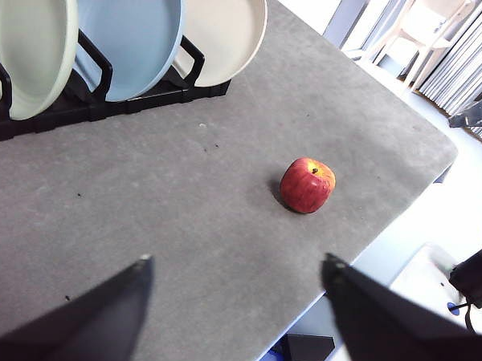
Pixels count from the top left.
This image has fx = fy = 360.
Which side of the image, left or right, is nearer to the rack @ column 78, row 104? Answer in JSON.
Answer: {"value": "left"}
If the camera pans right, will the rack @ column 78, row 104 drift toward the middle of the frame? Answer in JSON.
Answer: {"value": "no"}
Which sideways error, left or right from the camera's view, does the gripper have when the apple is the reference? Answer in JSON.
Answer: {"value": "left"}
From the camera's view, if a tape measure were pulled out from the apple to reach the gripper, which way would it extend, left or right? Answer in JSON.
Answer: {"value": "left"}
